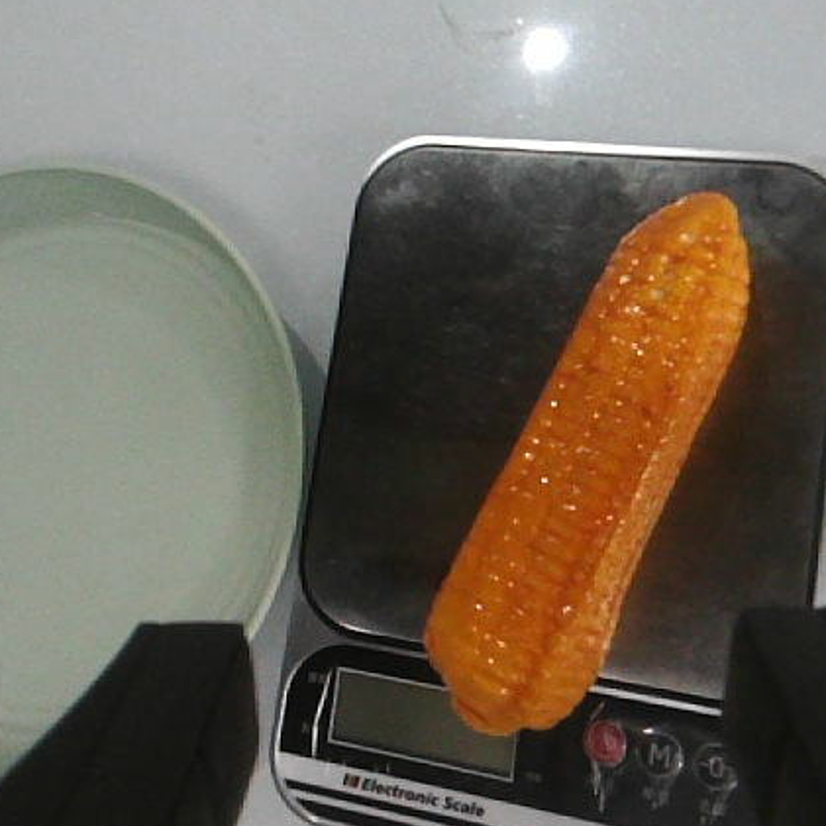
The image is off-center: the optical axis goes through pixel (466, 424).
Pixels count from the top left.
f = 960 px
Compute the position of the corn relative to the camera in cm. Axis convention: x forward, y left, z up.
(21.3, -1.3, -4.0)

